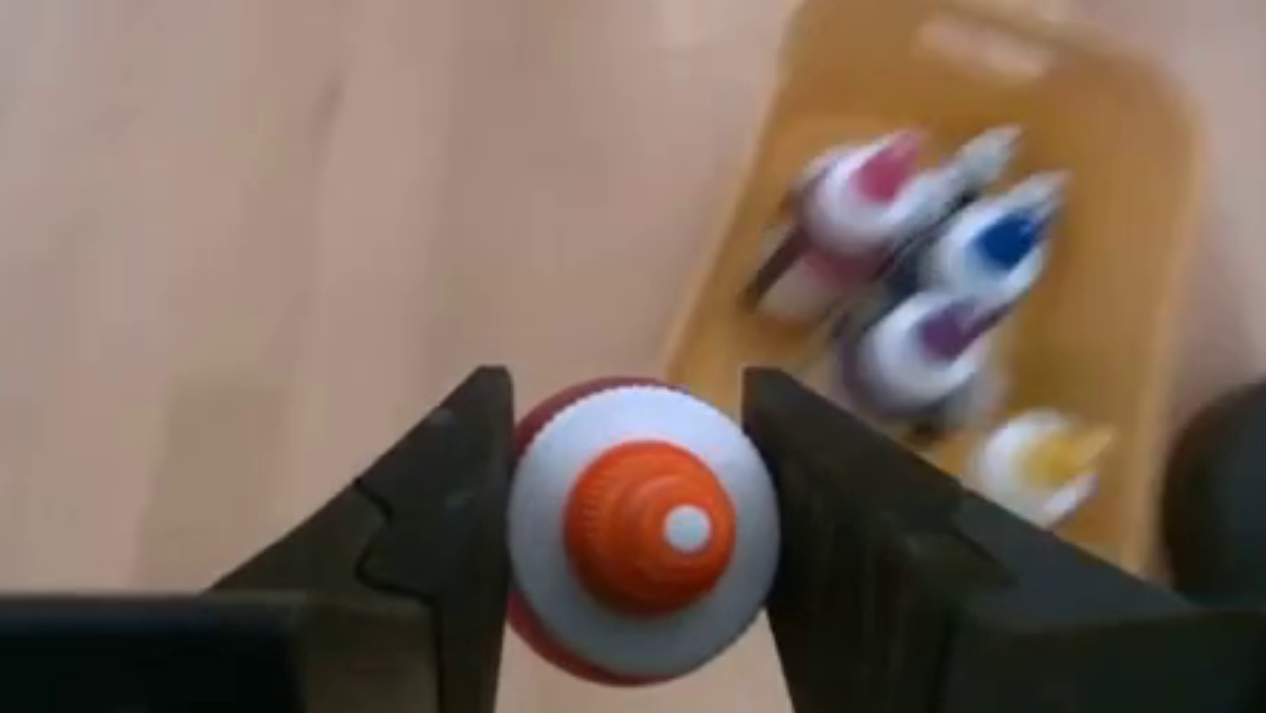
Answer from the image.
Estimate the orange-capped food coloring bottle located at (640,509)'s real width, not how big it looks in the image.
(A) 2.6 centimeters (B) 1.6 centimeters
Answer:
(A) 2.6 centimeters
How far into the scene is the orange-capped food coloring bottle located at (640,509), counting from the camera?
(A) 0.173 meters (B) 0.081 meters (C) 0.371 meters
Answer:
(B) 0.081 meters
